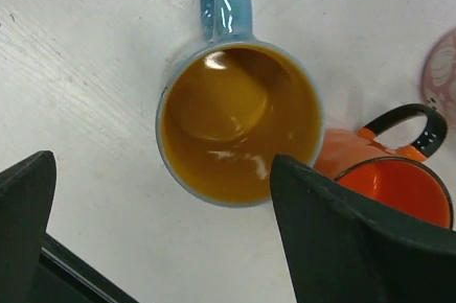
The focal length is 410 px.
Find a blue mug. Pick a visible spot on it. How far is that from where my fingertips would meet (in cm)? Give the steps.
Where the fingertips would meet: pixel (162, 160), depth ≈ 14.9 cm
Blue mug: pixel (241, 103), depth ≈ 30.9 cm
Ahead = object depth - fingertip depth = 30.9 - 14.9 = 16.0 cm
Right of the fingertips ≈ 5.6 cm
Down from the fingertips ≈ -2.2 cm
Distance = √(ahead² + right² + down²) = √(16.0² + 5.6² + (-2.2)²) = 17.1 cm
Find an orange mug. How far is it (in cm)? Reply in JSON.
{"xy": [392, 177], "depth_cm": 29.4}
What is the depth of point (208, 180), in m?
0.222
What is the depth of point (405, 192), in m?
0.278
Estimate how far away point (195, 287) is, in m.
0.348
